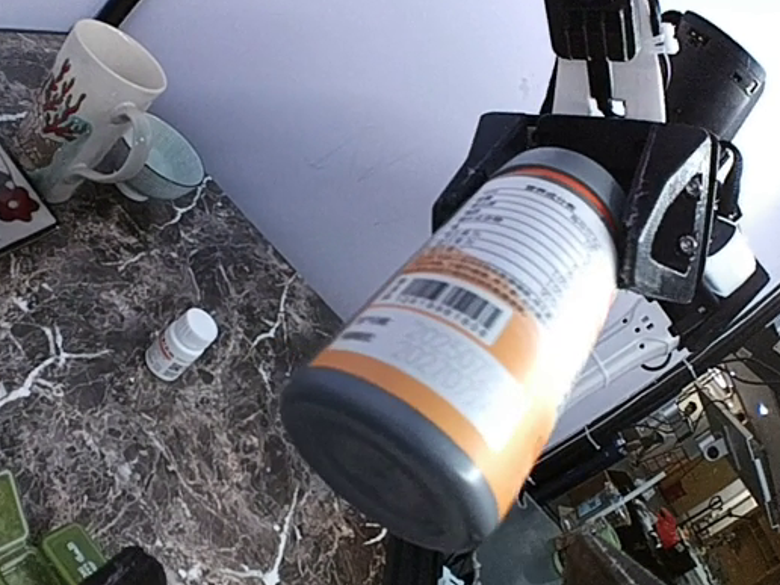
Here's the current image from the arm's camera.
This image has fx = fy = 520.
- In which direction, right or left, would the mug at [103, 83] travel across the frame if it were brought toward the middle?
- Right.
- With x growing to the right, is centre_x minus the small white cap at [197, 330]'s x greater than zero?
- Yes.
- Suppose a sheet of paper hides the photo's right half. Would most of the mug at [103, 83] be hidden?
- No.
